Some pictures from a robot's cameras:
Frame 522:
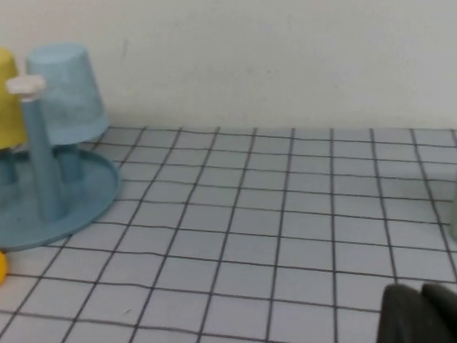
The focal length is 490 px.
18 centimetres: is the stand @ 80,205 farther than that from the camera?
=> yes
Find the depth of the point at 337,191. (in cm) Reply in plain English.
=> The point at 337,191 lies at roughly 46.6 centimetres from the camera.
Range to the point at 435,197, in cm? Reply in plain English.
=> The camera is separated from the point at 435,197 by 45.8 centimetres.
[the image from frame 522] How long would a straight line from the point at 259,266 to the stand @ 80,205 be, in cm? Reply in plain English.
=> The straight-line distance between the point at 259,266 and the stand @ 80,205 is 17.1 centimetres.
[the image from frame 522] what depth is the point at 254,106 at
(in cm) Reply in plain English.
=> The image puts the point at 254,106 at a depth of 56.2 centimetres.
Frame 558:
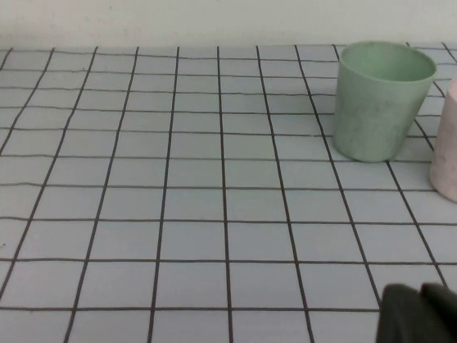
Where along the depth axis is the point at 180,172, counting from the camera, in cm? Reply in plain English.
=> The distance from the camera to the point at 180,172 is 38.0 centimetres.
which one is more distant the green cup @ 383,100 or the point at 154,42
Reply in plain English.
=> Between the green cup @ 383,100 and the point at 154,42, the more distant from the lens is the point at 154,42.
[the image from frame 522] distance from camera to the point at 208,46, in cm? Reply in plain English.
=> The range from the camera to the point at 208,46 is 52.6 centimetres.
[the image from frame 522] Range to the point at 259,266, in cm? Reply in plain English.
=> The depth of the point at 259,266 is 38.1 centimetres.
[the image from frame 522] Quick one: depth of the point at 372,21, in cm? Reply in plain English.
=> The distance between the lens and the point at 372,21 is 50.7 centimetres.
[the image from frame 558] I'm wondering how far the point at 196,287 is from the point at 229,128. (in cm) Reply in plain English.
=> distance from the point at 229,128 to the point at 196,287 is roughly 17.3 centimetres
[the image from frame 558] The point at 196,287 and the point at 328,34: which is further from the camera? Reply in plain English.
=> Of the point at 196,287 and the point at 328,34, the more remote from the camera is the point at 328,34.
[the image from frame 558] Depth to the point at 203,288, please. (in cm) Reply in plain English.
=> The point at 203,288 has a depth from the camera of 29.6 centimetres.
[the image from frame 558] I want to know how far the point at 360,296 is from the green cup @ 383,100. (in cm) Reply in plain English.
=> A straight line from the point at 360,296 to the green cup @ 383,100 would be 14.5 centimetres long.
